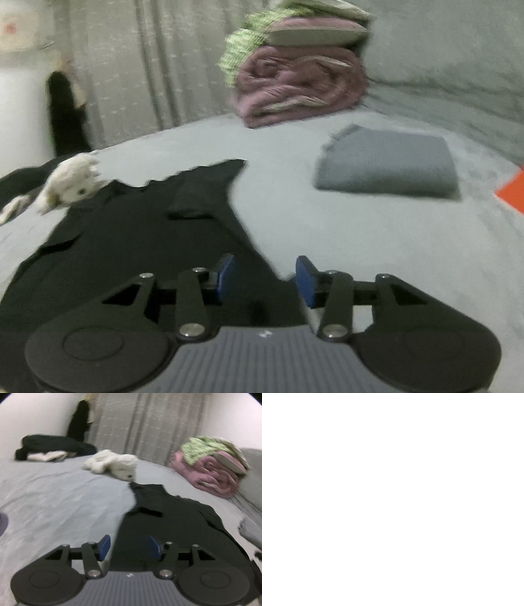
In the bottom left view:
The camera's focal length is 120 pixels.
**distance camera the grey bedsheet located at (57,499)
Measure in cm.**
about 26.2 cm

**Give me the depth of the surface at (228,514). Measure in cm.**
about 52.4 cm

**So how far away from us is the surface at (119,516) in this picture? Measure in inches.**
about 10.8 in

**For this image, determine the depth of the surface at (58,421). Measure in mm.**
about 1388 mm

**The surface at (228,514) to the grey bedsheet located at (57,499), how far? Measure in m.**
about 0.781 m

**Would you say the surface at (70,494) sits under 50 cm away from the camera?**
yes

